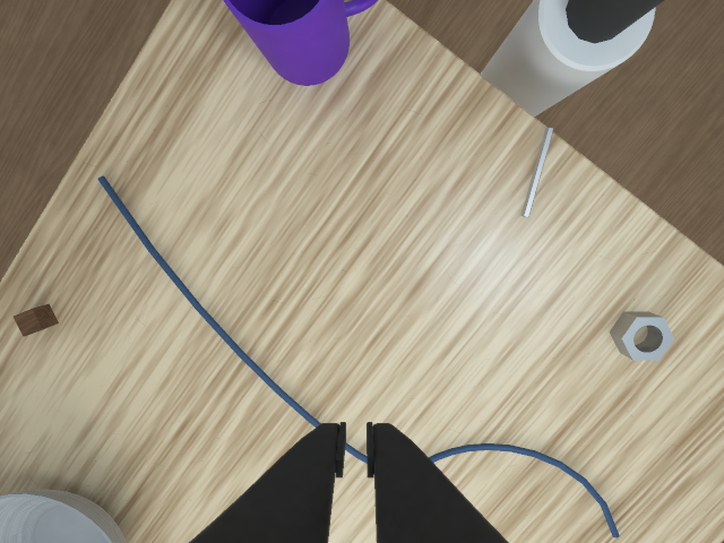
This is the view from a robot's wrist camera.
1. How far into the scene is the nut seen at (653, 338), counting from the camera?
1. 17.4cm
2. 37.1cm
2. 37.1cm
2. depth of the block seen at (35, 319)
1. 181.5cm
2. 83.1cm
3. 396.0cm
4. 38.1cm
4. 38.1cm
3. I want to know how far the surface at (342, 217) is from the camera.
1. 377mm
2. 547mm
1. 377mm
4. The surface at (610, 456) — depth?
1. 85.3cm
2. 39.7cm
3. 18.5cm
2. 39.7cm
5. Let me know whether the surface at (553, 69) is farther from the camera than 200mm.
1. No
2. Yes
2. Yes
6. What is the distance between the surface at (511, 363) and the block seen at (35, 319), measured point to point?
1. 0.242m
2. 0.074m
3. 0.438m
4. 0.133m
3. 0.438m
